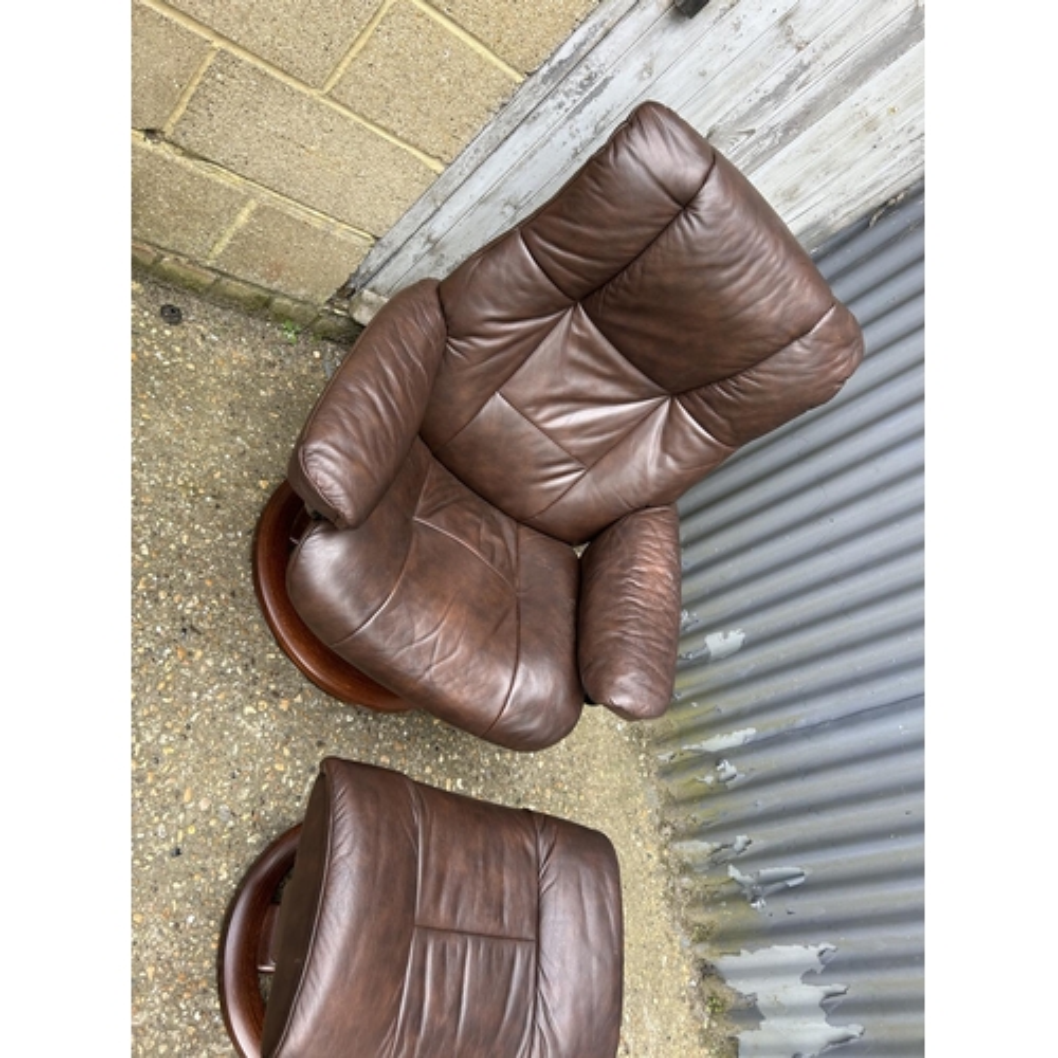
What's the leather armrest located at (371, 409)'s width (feet)?
0.5 ft

Would you mind estimating how wide the leather backrest located at (629, 337) is (feet)?
2.2 ft

Compare the leather seat cushion located at (449, 606) with the brown leather recliner chair located at (549, 447) and say which is bigger.
The brown leather recliner chair

So how far is the leather seat cushion located at (449, 606) from the leather backrest located at (629, 337) (feet)?
1.7 ft

From end to end, how long is the leather armrest located at (371, 409) (feet)?
1.3 ft

